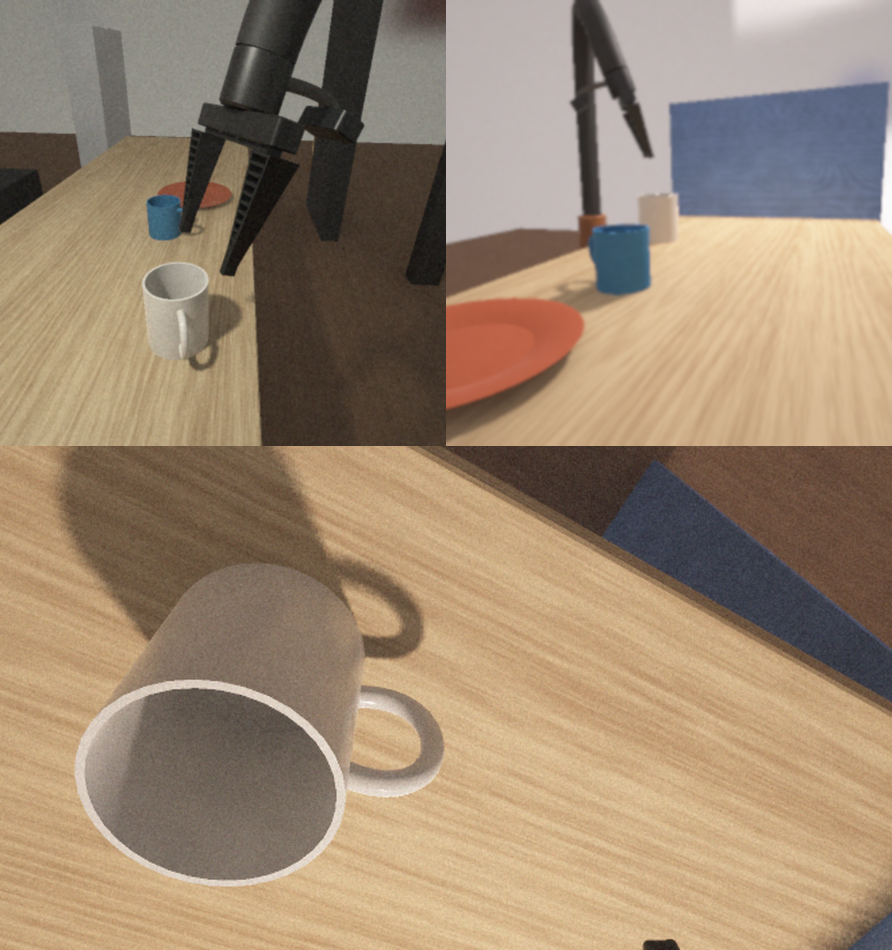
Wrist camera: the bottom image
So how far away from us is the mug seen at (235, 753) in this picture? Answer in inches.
13 in.
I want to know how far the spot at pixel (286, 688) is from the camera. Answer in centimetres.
23 cm.
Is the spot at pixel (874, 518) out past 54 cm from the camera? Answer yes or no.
Yes.
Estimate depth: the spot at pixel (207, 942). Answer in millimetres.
425 mm.
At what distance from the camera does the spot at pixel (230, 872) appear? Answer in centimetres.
27 cm.
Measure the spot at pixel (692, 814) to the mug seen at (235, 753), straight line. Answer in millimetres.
241 mm.
